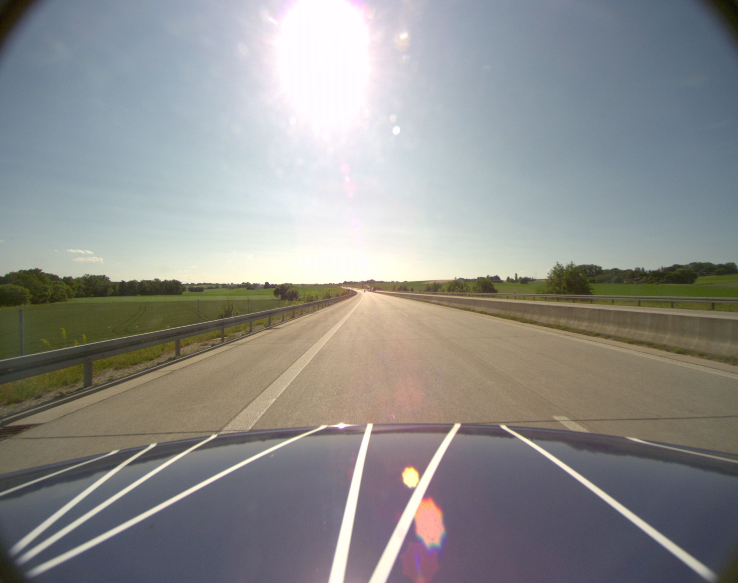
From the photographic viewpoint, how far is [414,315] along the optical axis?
16.4 meters

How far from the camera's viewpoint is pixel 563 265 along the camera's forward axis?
34.0 m

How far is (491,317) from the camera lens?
1391 cm

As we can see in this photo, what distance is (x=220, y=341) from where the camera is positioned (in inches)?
330

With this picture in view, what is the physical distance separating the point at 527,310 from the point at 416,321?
16.1 ft

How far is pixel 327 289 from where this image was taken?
69.4 m

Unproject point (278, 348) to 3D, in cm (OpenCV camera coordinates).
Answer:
(-279, 164, 789)

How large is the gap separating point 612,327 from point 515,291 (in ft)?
99.4

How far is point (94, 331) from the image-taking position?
45.6 meters

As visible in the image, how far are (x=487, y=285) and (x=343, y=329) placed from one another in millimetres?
53468

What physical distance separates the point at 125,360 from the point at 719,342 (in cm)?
1172

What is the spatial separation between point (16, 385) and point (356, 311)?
18.2m

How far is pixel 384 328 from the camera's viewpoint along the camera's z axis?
11.1m

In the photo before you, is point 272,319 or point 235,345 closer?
point 235,345

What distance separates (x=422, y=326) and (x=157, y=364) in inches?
361

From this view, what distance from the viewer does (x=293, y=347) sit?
7972 mm

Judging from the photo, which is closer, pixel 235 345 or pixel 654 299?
pixel 235 345

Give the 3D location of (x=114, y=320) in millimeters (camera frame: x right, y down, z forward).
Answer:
(-60176, 6082, 60939)

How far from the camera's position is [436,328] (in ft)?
35.3

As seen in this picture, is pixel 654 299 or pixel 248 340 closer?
pixel 248 340

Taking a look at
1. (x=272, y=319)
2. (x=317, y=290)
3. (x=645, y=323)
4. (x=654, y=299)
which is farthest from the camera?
(x=317, y=290)

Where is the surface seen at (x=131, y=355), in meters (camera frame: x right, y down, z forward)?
(-4.75, 1.20, 5.14)

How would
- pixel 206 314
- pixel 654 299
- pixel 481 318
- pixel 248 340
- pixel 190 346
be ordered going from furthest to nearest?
pixel 206 314 → pixel 654 299 → pixel 481 318 → pixel 248 340 → pixel 190 346
